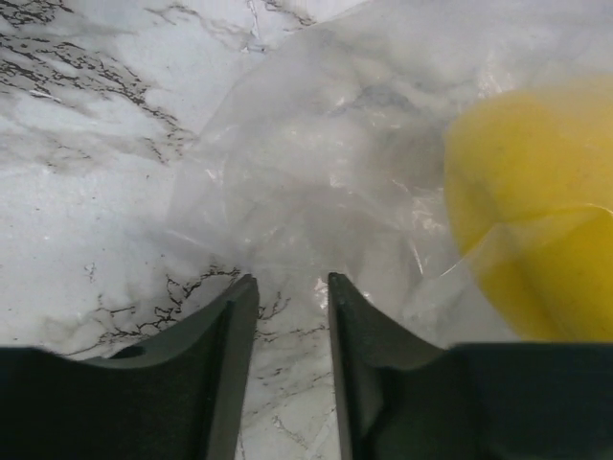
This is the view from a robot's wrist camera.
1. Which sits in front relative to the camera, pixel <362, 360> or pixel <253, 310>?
pixel <362, 360>
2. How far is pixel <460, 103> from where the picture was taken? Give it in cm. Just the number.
22.1
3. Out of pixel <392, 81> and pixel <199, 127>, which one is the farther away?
pixel <392, 81>
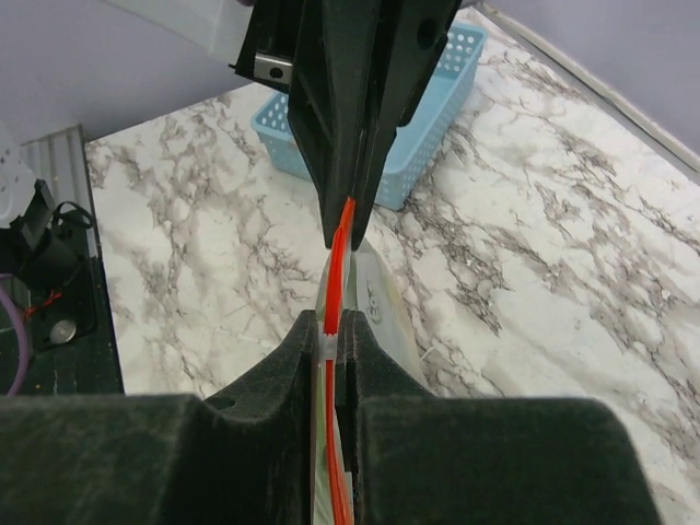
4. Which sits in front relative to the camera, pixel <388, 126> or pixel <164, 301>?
pixel <388, 126>
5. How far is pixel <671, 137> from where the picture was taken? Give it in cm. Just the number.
56.6
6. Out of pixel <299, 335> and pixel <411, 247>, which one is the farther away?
pixel <411, 247>
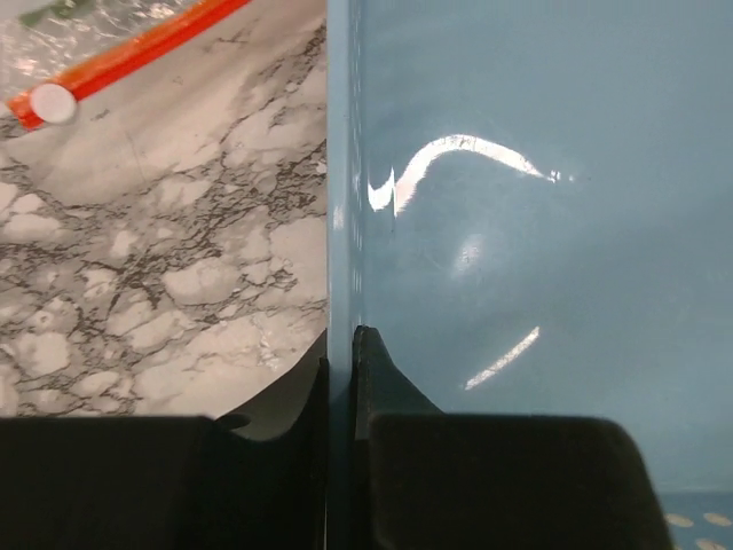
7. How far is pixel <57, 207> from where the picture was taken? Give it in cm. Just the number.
23.8
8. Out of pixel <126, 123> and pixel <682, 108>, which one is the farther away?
pixel <126, 123>
